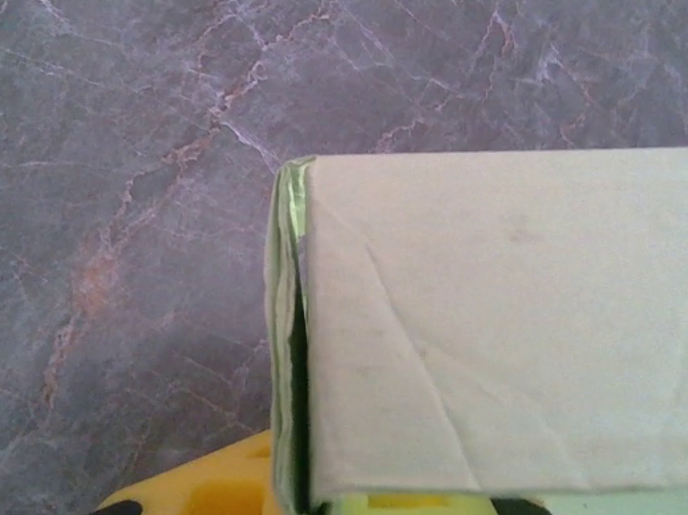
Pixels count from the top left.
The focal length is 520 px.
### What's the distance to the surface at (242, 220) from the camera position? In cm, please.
It's 15.3 cm away.

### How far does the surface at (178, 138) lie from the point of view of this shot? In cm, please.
15.0 cm.

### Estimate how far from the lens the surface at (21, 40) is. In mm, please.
137 mm, roughly.

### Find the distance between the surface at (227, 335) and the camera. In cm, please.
About 14.2 cm from the camera.

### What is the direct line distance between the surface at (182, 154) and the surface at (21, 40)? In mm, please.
My estimate is 53 mm.

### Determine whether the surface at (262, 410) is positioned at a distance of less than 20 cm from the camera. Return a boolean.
True

